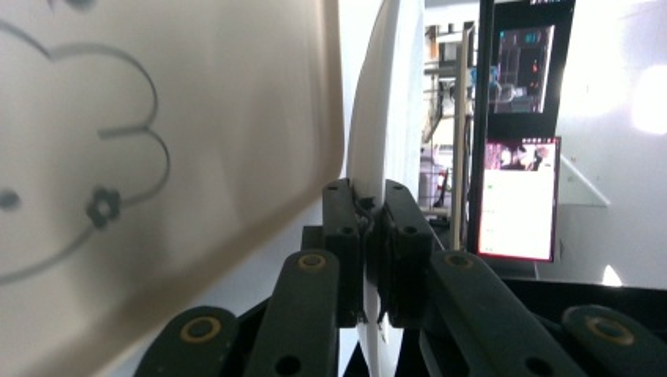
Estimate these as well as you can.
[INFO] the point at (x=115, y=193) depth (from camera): 10.8 centimetres.
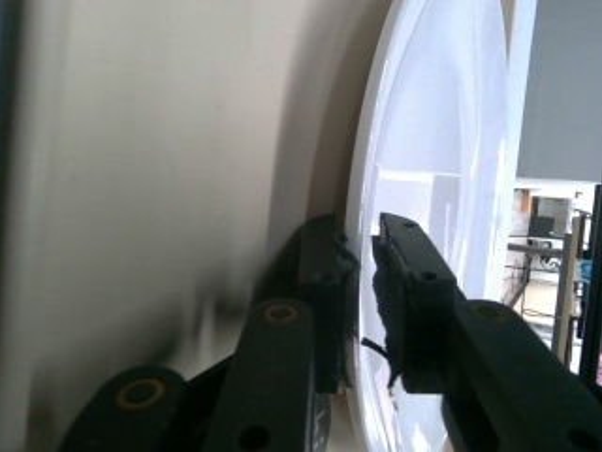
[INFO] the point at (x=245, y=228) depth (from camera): 9.4 centimetres.
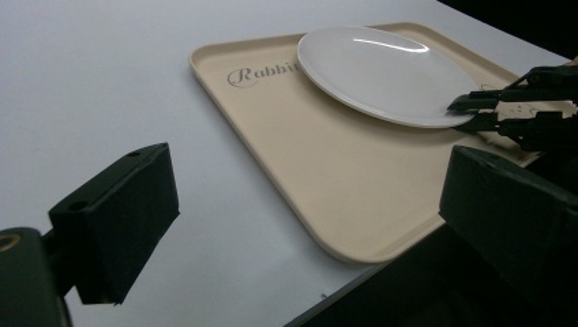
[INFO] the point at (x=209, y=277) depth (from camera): 15.8 centimetres.
